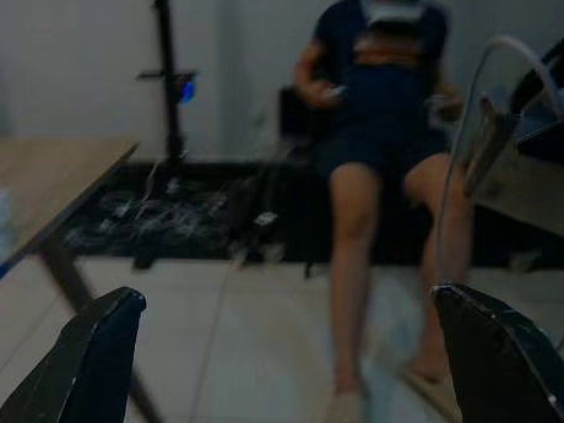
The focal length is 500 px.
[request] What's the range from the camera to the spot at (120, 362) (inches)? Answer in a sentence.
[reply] Along the camera's viewing axis, the spot at (120, 362) is 3.5 in out.
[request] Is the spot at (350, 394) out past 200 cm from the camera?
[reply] No
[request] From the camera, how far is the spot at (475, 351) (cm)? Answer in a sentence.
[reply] The depth of the spot at (475, 351) is 9.1 cm.
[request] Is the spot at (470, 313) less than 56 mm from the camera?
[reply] No
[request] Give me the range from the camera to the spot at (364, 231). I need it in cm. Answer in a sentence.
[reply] From the viewpoint of this photo, the spot at (364, 231) is 122.6 cm away.
